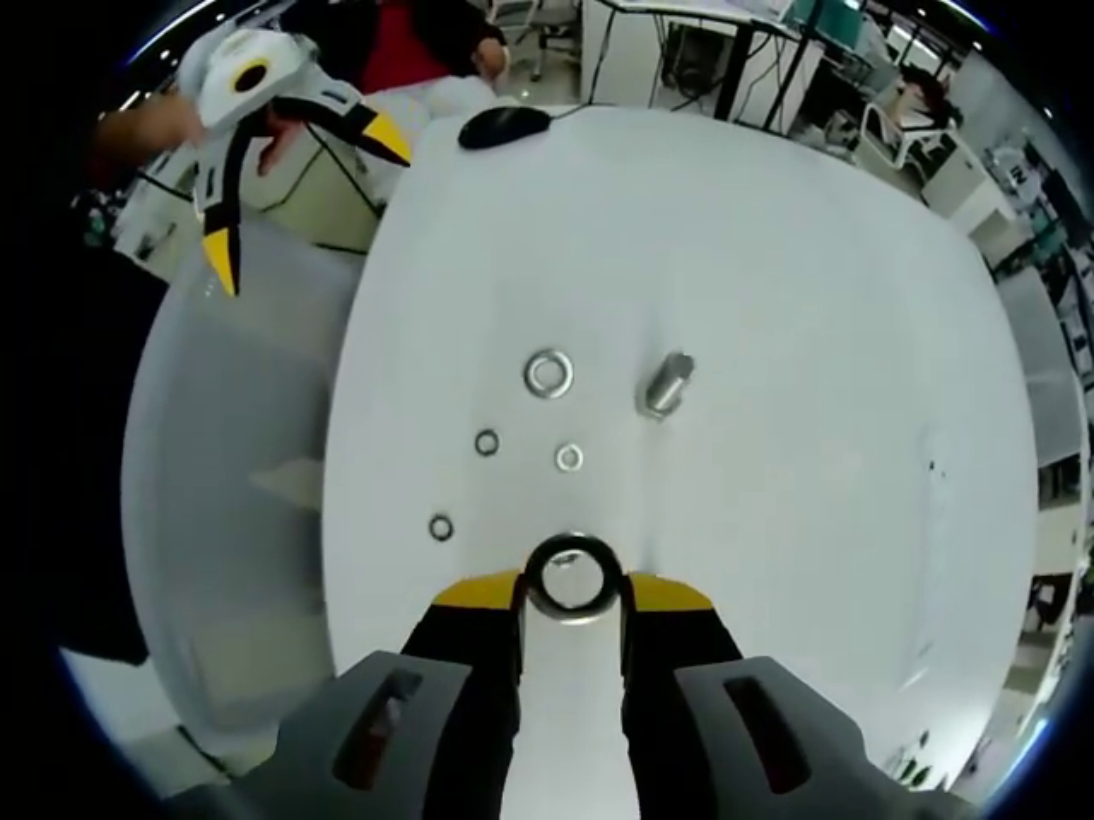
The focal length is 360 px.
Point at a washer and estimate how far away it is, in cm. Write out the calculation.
Location: (556, 388)
Opposite edges: (525, 374), (573, 374)
Size in the image = 573 - 525 = 48 px
Real size ≈ 3.5 cm
Depth = focal length * real size / size in the image = 360 * 3.5 / 48 = 26.2 cm
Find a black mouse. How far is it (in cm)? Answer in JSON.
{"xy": [496, 127], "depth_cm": 30.9}
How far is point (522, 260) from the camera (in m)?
0.286
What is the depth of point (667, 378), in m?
0.196
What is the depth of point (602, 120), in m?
0.339
